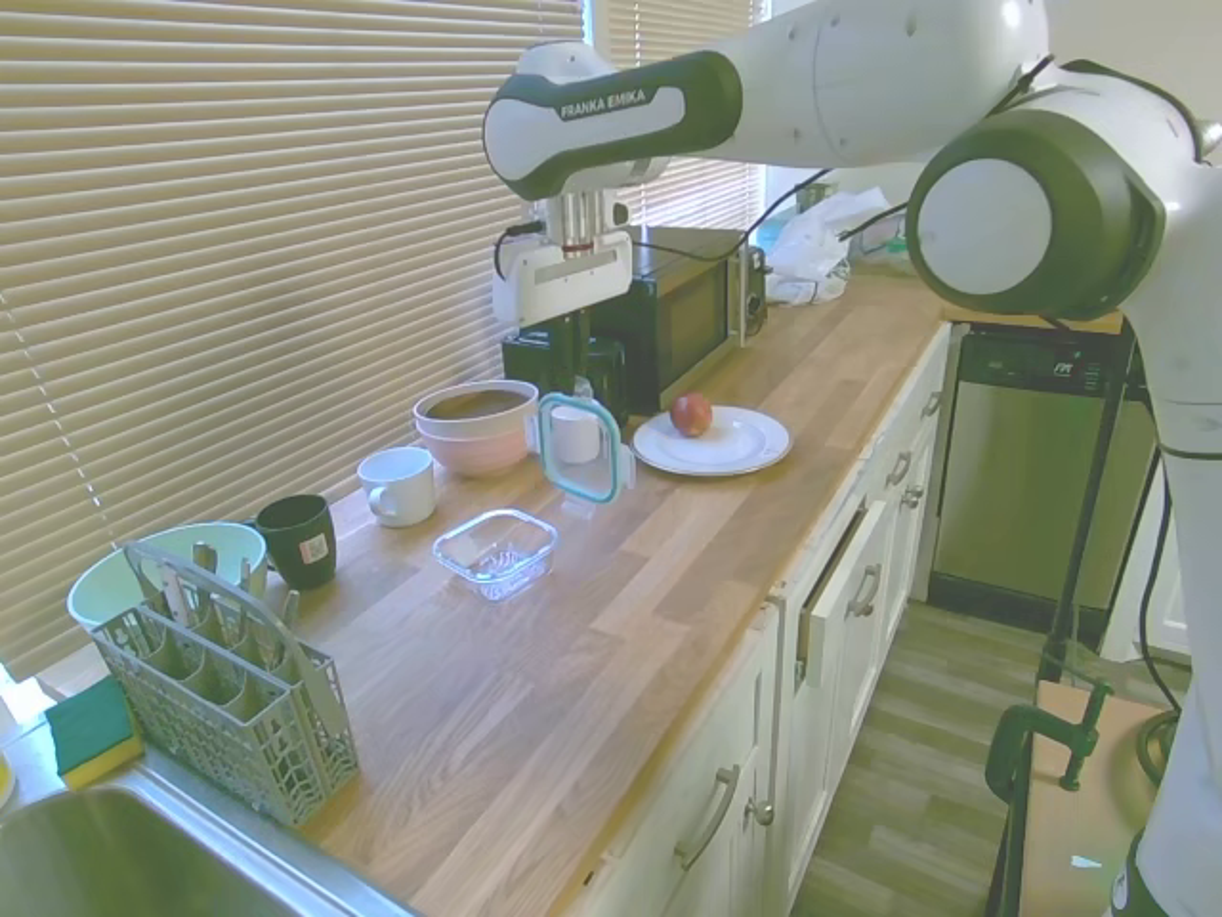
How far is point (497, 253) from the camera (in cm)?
73.0
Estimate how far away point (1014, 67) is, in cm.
42.0
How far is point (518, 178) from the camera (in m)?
0.632
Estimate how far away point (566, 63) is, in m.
0.696
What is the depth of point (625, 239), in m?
0.852
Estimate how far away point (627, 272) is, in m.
0.876
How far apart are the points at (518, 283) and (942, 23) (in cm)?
42.9
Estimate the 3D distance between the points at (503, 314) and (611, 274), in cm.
16.0
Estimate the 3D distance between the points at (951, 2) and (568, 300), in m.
0.461
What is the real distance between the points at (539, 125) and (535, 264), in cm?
17.2
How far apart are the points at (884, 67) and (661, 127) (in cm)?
15.4
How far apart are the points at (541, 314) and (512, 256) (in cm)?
6.8
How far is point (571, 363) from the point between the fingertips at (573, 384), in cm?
3.5
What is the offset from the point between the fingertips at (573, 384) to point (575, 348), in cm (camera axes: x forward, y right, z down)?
-2.9, 0.4, -3.8
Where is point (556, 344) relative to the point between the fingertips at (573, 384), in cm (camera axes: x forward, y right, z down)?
-3.2, -1.8, -4.2
